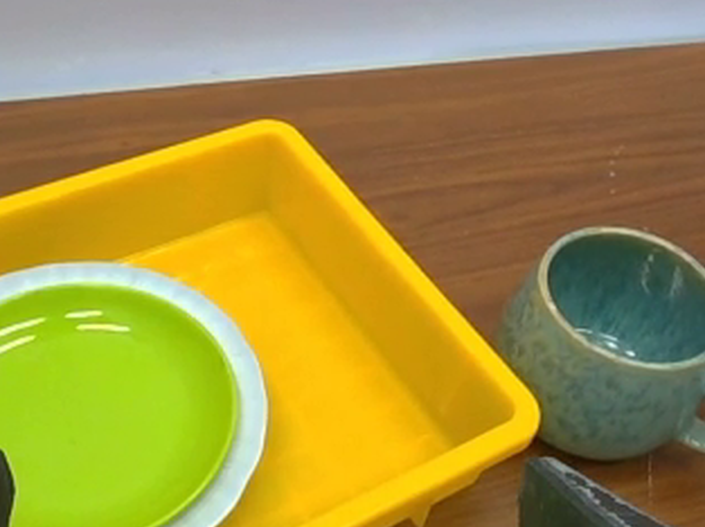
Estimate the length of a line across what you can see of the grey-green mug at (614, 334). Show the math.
Real span ≈ 11.3 cm
Edge pixels: (561, 237), (673, 440)
Span in the image = √((673 − 561)² + (440 − 237)²) = 232 px
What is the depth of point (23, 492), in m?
0.387
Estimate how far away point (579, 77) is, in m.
0.679
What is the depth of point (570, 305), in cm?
47.4
